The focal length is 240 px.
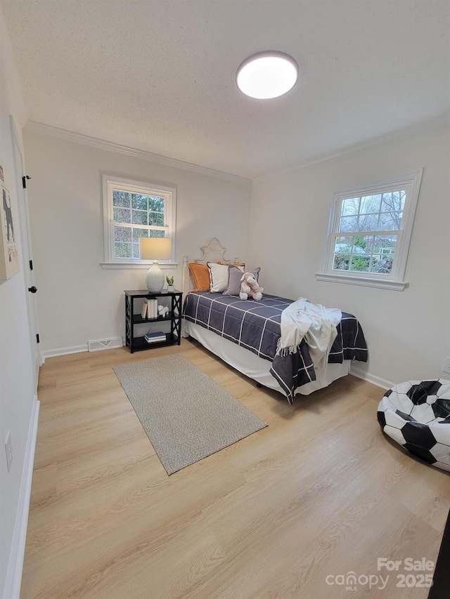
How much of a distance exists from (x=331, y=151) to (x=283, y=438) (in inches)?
118

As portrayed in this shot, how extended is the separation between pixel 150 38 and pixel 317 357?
2449 mm

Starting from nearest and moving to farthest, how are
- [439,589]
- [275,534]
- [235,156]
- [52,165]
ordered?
[439,589]
[275,534]
[52,165]
[235,156]

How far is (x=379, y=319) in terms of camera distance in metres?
2.55

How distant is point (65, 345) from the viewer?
2898 millimetres

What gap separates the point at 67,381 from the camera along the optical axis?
232 cm

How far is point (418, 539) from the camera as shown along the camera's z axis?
45.9 inches

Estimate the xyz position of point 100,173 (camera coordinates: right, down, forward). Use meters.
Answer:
(-1.44, -1.45, 2.83)

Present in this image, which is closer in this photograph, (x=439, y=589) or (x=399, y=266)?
(x=439, y=589)

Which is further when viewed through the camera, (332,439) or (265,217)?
(265,217)

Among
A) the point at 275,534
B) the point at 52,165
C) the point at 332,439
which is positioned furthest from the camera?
the point at 52,165

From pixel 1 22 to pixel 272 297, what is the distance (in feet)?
10.3

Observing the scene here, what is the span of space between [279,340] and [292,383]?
359mm

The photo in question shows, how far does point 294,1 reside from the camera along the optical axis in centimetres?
116

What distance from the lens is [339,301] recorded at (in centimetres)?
291

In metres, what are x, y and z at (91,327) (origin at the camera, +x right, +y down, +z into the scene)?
(-1.66, 0.35, 3.04)

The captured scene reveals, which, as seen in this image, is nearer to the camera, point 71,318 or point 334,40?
point 334,40

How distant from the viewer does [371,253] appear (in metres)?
2.65

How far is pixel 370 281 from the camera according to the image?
8.50ft

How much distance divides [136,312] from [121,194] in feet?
4.94

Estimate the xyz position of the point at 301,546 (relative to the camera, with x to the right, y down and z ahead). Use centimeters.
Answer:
(35, 113, 111)

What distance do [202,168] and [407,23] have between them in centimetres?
259

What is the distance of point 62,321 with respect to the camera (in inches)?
112
